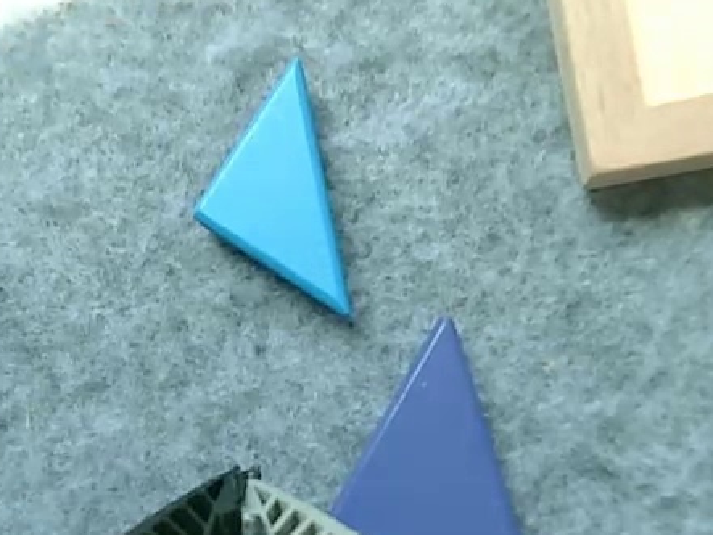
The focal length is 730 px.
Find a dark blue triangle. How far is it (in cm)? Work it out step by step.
Location: (435, 474)
Opposite edges: (336, 501), (495, 451)
Span in pixels = √((495 - 336)² + (501 - 451)²) = 167 px
Physical span ≈ 2.7 cm
Distance = focal length × physical span / span in pixels = 730 × 2.7 / 167 = 11.8 cm
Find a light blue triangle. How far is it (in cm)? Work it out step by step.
Location: (277, 192)
Opposite edges: (196, 213), (327, 187)
Span in pixels = √((327 - 196)² + (213 - 187)²) = 134 px
Physical span ≈ 2.4 cm
Distance = focal length × physical span / span in pixels = 730 × 2.4 / 134 = 13.1 cm
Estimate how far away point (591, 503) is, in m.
0.123
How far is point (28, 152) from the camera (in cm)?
14.8
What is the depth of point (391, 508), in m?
0.120
